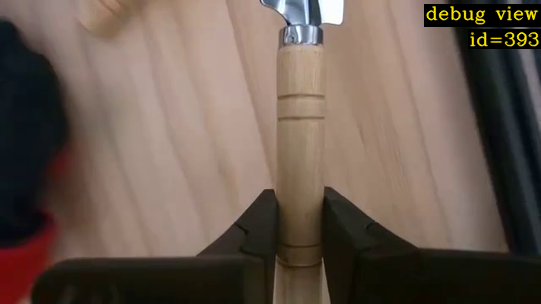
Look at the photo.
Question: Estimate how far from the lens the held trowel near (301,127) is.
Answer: 3.5 inches

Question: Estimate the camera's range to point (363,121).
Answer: 6.8 inches

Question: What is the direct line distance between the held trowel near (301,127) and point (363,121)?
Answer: 3.9 inches

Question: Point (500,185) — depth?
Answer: 6.7 inches

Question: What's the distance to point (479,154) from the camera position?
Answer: 6.8 inches

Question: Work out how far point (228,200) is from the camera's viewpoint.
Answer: 6.9 inches

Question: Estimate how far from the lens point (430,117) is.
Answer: 6.8 inches

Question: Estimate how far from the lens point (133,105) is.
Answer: 6.9 inches

